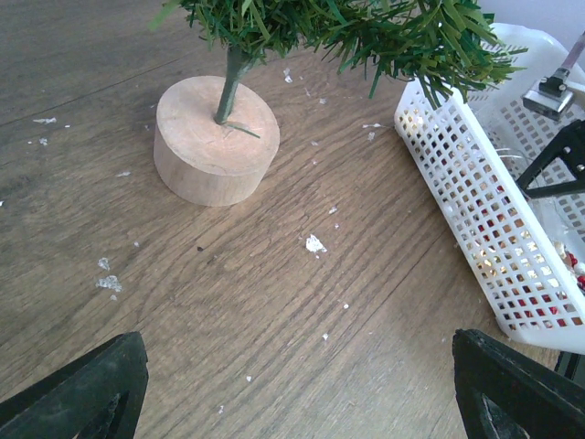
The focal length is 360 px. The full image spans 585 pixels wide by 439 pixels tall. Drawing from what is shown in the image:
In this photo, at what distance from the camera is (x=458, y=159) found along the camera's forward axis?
32.9cm

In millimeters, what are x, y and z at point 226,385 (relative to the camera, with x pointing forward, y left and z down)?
(244, 48, 111)

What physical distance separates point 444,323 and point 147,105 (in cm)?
33.4

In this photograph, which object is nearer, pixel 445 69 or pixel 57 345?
pixel 445 69

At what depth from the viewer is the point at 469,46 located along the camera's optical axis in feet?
0.38

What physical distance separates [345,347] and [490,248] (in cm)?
16.4

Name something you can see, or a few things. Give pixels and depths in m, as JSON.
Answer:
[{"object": "tree", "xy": [260, 20], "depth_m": 0.151}]

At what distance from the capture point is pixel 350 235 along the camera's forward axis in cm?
33.5

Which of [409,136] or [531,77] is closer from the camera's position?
[409,136]

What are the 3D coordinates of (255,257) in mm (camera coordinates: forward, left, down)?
(291, 33, 28)

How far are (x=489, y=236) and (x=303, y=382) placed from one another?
0.21 meters

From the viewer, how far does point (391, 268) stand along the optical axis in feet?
1.11

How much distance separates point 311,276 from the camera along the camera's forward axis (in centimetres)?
30.2

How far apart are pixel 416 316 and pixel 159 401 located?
0.727 feet

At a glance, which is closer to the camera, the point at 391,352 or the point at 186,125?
the point at 186,125

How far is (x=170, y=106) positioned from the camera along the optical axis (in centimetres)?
25.9

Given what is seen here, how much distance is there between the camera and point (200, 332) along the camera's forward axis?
251 millimetres

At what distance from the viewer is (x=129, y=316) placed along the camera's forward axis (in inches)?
9.39
